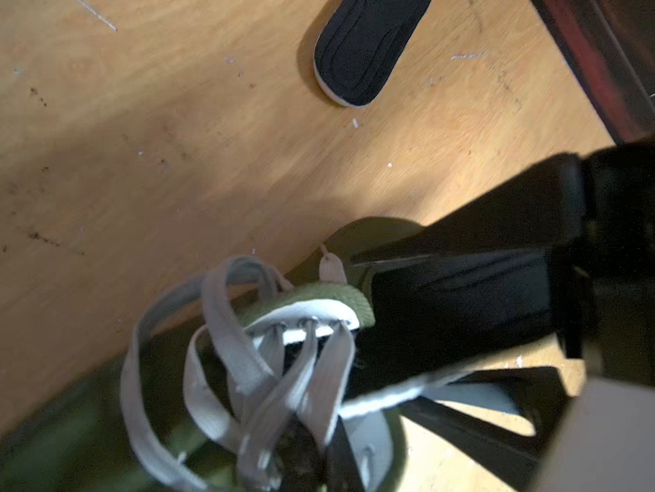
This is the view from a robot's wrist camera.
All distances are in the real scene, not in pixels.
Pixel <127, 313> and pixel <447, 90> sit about 34 cm from each other.
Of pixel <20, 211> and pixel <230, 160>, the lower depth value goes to pixel <20, 211>.
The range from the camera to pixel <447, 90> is 33 cm.
